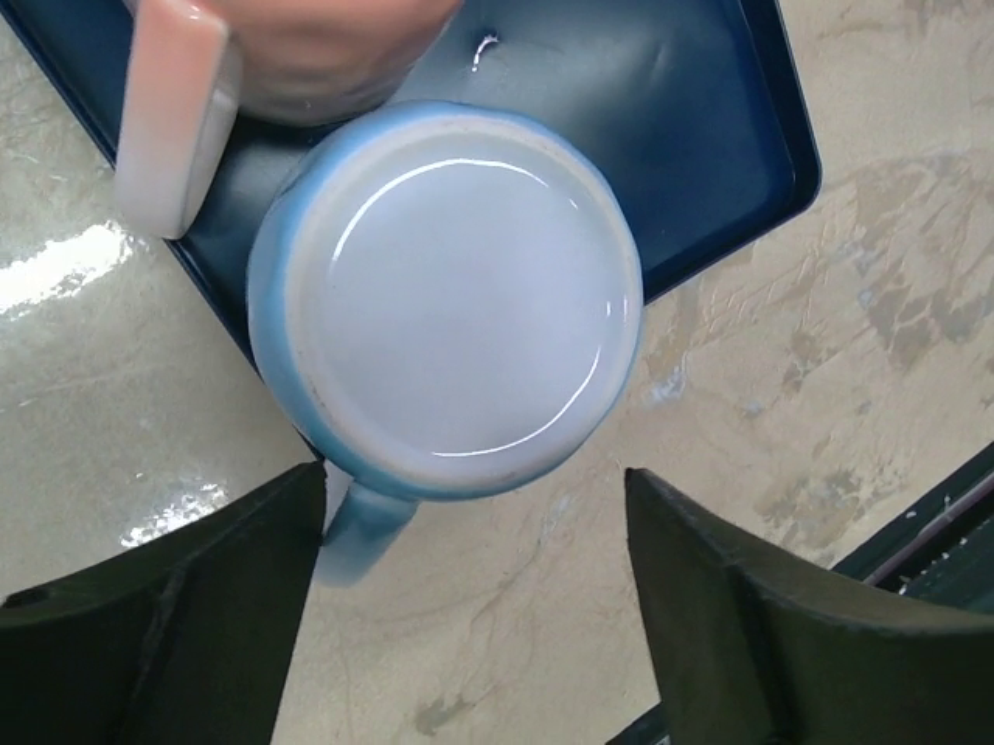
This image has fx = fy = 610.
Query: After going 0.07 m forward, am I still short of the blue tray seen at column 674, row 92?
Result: Yes.
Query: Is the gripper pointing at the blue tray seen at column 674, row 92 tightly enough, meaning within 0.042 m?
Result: No.
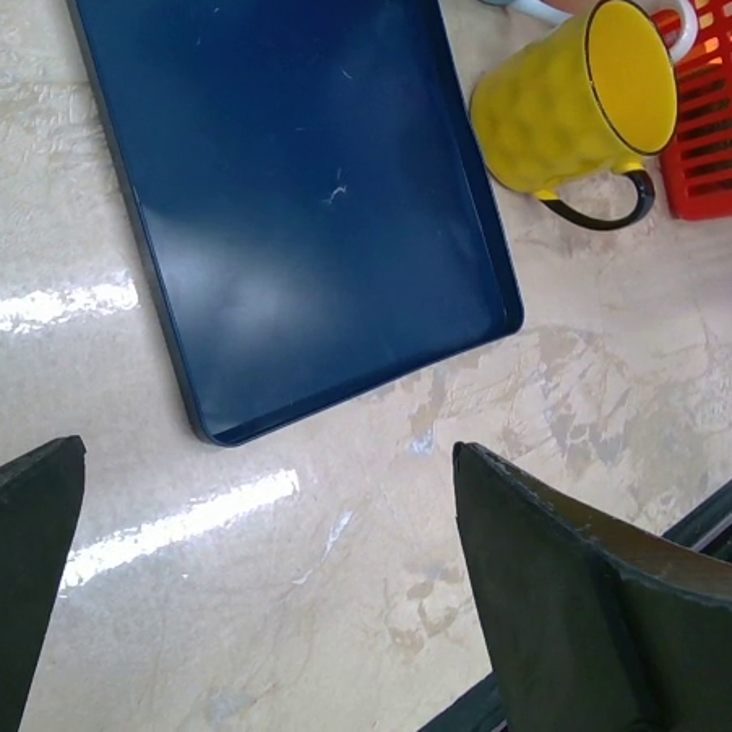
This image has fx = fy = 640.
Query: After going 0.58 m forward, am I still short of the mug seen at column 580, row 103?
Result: No.
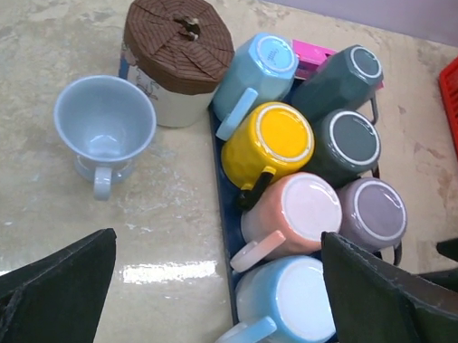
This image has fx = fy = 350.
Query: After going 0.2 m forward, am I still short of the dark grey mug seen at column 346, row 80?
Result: Yes.
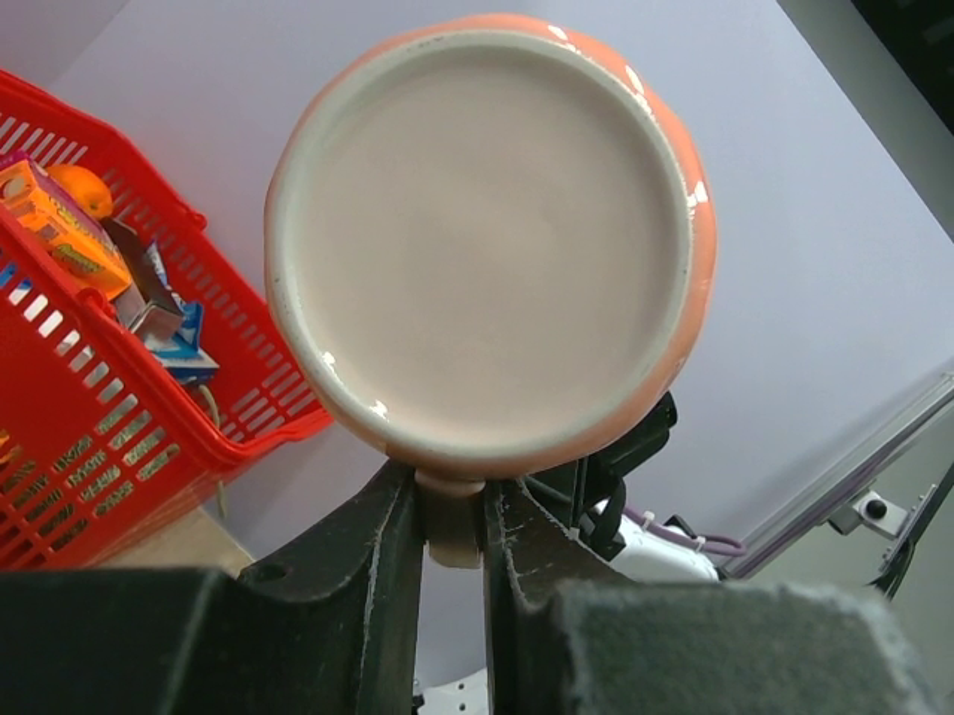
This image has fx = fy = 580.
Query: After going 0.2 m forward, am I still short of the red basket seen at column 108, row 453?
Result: No.
